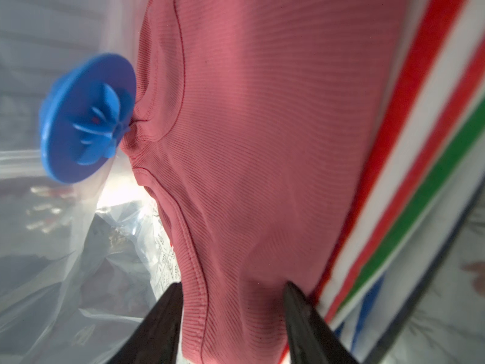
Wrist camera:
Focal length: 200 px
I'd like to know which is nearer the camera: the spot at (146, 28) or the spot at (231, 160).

spot at (231, 160)

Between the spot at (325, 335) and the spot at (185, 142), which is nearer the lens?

spot at (325, 335)

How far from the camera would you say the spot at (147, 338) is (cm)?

6.2

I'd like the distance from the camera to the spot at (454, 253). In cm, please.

6.7

